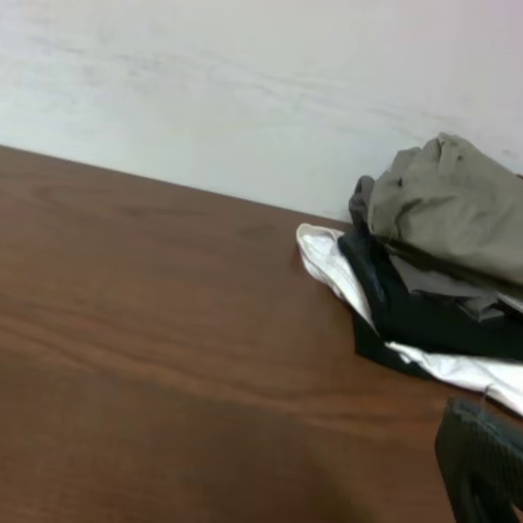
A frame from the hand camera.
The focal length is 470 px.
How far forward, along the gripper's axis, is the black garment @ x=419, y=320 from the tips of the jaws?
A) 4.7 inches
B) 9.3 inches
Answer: B)
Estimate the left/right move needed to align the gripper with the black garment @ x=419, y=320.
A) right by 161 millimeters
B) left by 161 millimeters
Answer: A)
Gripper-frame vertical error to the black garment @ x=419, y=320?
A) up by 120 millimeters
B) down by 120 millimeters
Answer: B)
